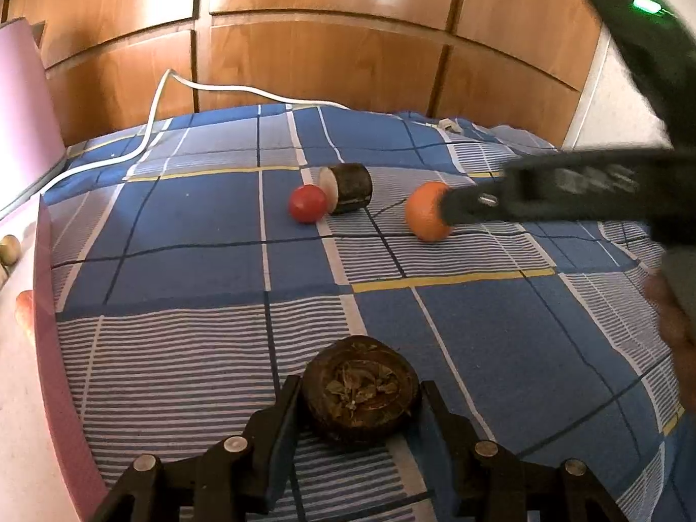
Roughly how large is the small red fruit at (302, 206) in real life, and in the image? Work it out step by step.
Actual span ≈ 2.6 cm
Edge pixels: (289, 214), (325, 195)
Span in pixels = √((325 − 289)² + (214 − 195)²) = 41 px
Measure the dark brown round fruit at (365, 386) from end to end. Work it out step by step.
Actual span ≈ 3.9 cm
Edge pixels: (311, 420), (407, 361)
Span in pixels = √((407 − 311)² + (420 − 361)²) = 113 px
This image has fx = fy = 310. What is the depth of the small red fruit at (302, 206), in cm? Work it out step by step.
Distance = focal length × actual span / span in pixels = 310 × 2.6 / 41 = 19.7 cm
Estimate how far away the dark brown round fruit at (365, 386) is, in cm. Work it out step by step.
Distance = focal length × actual span / span in pixels = 310 × 3.9 / 113 = 10.7 cm
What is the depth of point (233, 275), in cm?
15.8
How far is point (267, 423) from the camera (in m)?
0.08
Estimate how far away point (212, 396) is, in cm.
11.0
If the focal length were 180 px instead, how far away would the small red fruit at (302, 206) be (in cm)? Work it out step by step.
Distance = focal length × actual span / span in pixels = 180 × 2.6 / 41 = 11.4 cm
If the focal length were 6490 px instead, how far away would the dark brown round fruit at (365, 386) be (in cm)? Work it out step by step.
Distance = focal length × actual span / span in pixels = 6490 × 3.9 / 113 = 224.0 cm
